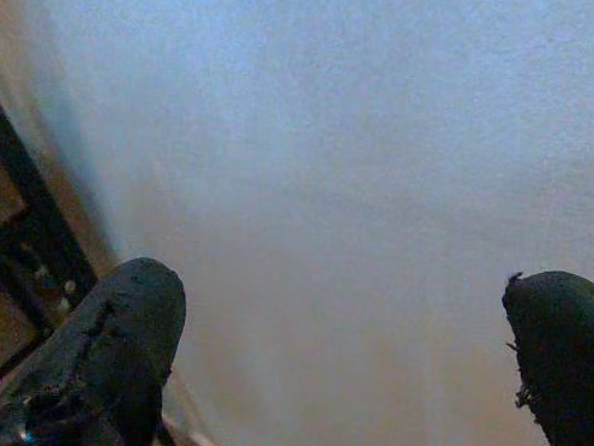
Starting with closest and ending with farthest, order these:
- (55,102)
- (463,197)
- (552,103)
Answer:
(552,103) < (463,197) < (55,102)

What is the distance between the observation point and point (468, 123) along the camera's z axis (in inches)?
8.31

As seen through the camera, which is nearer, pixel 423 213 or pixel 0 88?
pixel 423 213

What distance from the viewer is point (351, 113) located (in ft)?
0.806

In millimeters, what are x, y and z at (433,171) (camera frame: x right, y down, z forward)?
(67, -25, 235)

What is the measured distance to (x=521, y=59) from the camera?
0.184 metres

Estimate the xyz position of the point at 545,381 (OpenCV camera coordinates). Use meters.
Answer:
(0.045, 0.028, 0.085)

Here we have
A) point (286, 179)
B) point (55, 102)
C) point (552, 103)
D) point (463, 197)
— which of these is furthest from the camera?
point (55, 102)

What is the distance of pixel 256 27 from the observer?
0.824 ft

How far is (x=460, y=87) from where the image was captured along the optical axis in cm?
20.5

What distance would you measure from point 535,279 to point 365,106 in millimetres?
158

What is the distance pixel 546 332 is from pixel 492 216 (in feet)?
0.503

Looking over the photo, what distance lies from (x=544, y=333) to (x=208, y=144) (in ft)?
0.919

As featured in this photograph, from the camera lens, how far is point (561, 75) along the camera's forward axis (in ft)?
0.588

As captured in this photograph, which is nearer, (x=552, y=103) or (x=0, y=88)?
(x=552, y=103)

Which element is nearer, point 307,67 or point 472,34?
point 472,34

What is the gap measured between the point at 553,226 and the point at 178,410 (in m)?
0.772

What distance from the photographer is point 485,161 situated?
0.216 m

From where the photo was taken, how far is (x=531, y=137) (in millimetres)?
198

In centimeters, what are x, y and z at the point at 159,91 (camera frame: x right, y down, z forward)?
(-9.3, -8.8, 33.2)

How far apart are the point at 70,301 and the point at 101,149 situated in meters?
0.194

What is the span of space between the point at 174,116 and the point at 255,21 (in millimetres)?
112

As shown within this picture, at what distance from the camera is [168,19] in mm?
286
